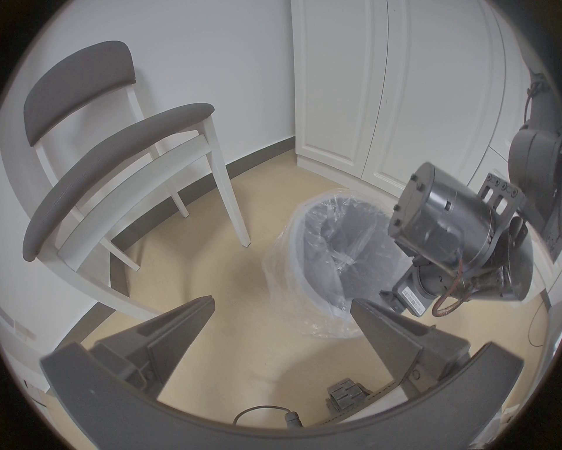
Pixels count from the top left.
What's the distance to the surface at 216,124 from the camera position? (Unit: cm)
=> Approximately 61.2 cm.
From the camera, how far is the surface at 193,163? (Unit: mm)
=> Its depth is about 636 mm.
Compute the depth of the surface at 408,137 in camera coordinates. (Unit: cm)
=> 38.6 cm, roughly.
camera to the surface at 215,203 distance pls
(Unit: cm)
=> 70.8 cm.
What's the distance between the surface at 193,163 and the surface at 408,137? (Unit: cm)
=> About 90.9 cm apart.
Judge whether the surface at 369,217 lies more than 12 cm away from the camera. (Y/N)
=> Y
